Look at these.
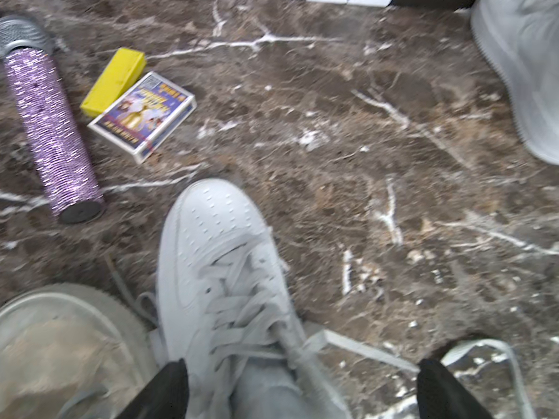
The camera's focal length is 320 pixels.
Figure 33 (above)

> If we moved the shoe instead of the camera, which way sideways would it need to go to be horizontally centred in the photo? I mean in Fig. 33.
left
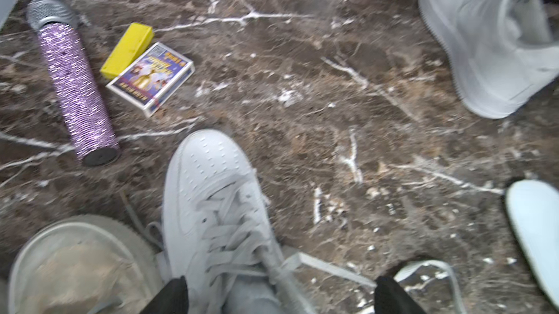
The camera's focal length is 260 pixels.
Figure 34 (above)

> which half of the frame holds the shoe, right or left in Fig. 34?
right
